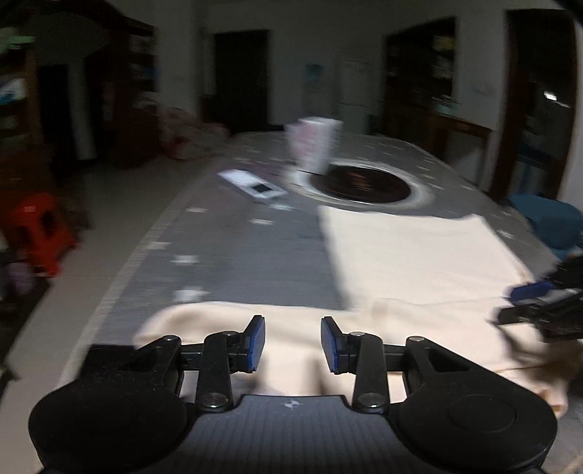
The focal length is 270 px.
The depth of the spot at pixel (317, 39) is 11.7 ft.
Depth comparison of the spot at pixel (414, 53) and the spot at pixel (451, 306): the farther is the spot at pixel (414, 53).
Measured from the camera, the spot at pixel (116, 209) is 6.7 ft away.
distance from the spot at pixel (414, 53) to the spot at pixel (317, 39) is roughly 5.6 ft
The photo places the spot at pixel (364, 73) at a depth of 11.9 ft.
